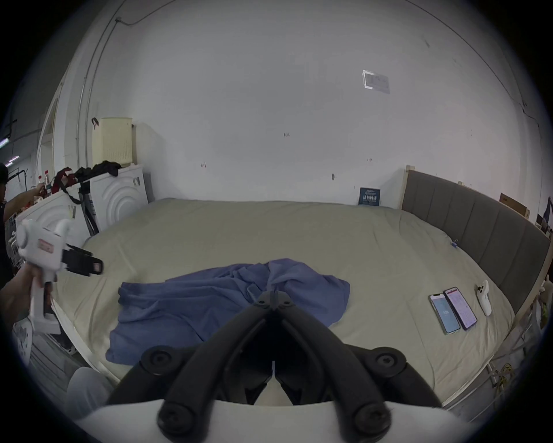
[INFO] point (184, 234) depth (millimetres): 638
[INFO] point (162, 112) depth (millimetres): 969
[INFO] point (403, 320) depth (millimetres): 264
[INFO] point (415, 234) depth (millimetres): 613
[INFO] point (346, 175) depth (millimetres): 1069
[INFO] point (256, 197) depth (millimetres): 1195
